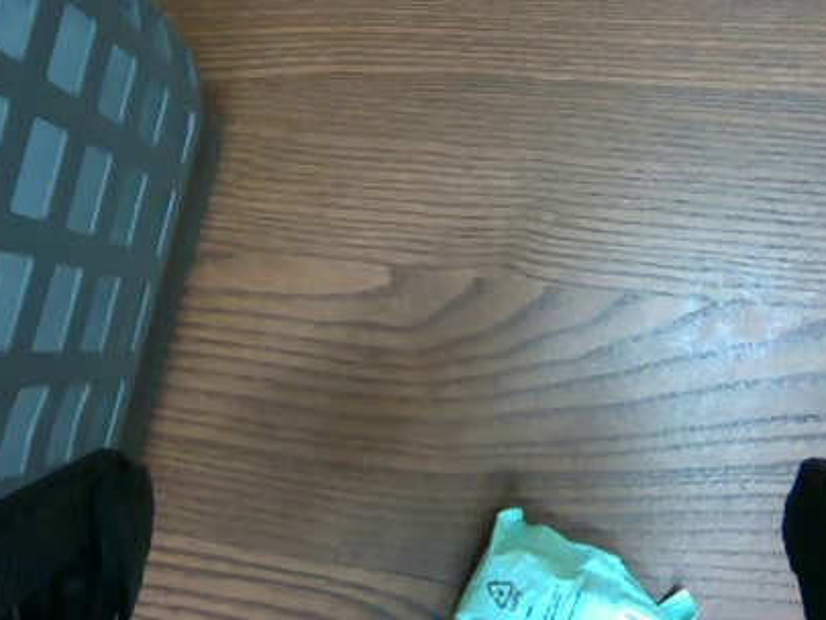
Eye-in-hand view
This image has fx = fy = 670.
Query: Tell me how the hand must move, in its own frame, to be at the green packet at (545,578).
Result: Travel 3.0 cm right, 13.3 cm down and 8.8 cm forward.
